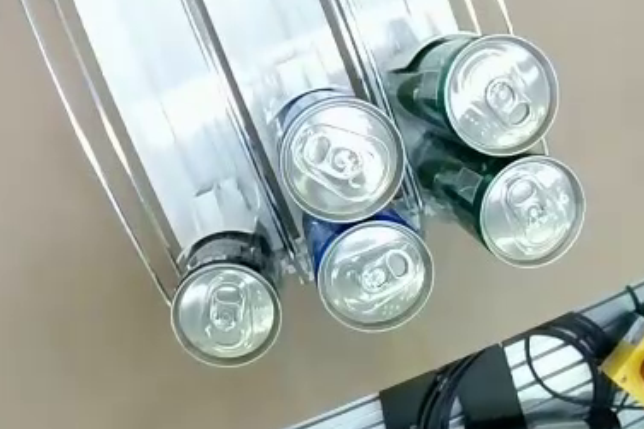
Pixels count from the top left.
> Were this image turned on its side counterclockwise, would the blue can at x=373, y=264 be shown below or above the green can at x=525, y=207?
below
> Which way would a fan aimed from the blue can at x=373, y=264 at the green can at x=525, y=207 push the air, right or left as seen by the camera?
right
